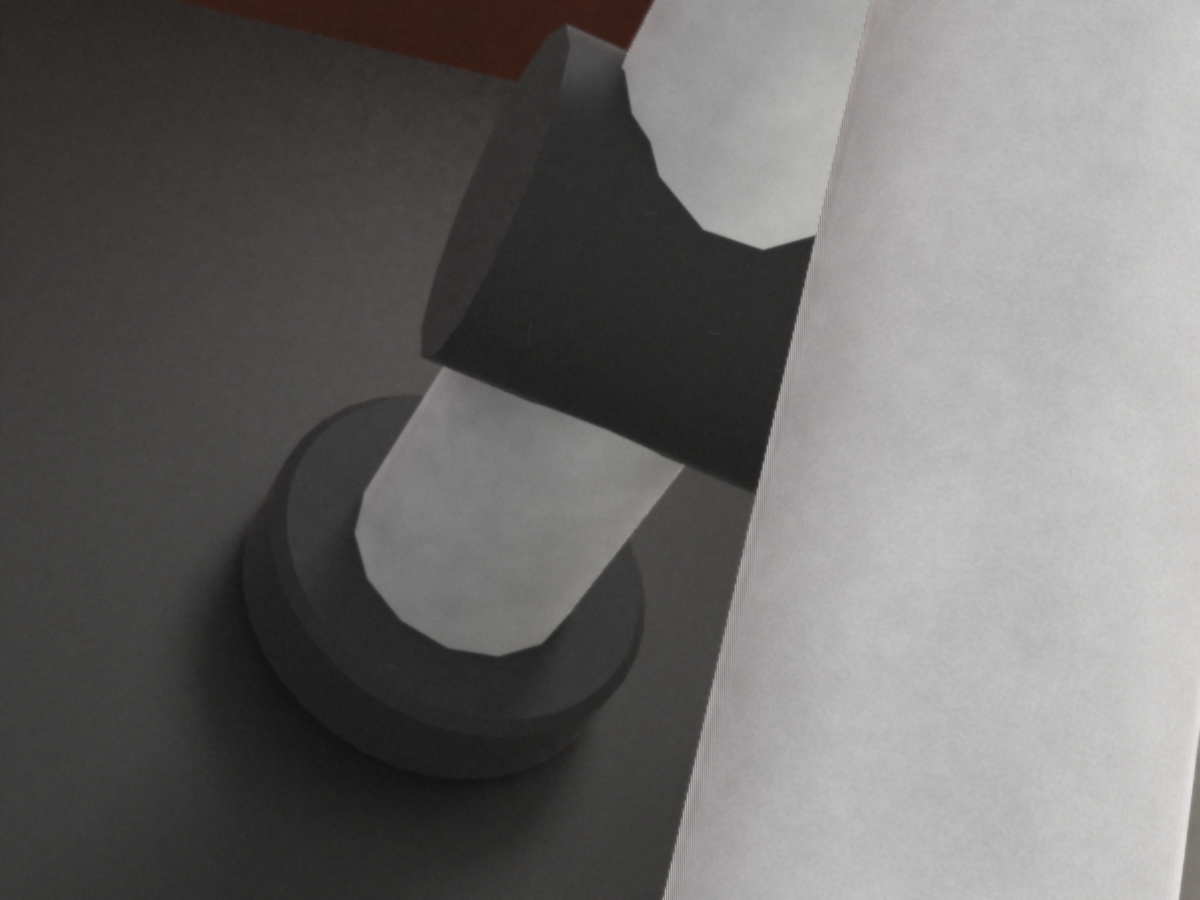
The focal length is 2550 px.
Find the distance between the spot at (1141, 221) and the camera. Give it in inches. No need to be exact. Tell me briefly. 16 in, roughly.
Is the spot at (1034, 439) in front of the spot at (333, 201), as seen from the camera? Yes
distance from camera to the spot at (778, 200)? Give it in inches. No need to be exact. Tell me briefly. About 26 in.
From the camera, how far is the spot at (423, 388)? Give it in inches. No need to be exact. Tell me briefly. Roughly 35 in.
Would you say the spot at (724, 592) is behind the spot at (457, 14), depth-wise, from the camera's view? No
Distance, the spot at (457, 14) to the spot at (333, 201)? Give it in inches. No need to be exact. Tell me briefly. 15 in or so.
